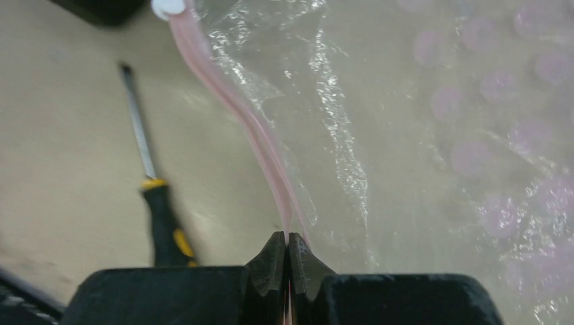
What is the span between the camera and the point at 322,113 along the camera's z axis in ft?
0.74

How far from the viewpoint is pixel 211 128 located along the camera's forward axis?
0.766 feet

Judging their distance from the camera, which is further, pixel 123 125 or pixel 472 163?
pixel 123 125

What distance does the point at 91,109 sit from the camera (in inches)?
9.58

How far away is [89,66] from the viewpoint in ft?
0.80

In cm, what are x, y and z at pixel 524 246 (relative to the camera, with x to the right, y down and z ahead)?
(17.4, 6.1, 20.9)

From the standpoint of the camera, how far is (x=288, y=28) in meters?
0.23

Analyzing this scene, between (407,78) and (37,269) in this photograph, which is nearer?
(407,78)

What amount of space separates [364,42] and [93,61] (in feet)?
0.72

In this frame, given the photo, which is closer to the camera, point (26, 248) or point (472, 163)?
point (472, 163)

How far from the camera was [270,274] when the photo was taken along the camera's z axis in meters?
0.08

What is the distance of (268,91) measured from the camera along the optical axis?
230 millimetres

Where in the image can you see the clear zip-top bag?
(420, 122)

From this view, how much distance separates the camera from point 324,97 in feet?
0.74

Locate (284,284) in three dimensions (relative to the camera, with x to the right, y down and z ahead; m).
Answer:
(-0.001, 0.032, 0.076)

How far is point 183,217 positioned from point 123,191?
5.5cm

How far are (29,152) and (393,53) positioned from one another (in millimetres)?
308

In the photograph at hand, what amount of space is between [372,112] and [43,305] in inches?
12.15
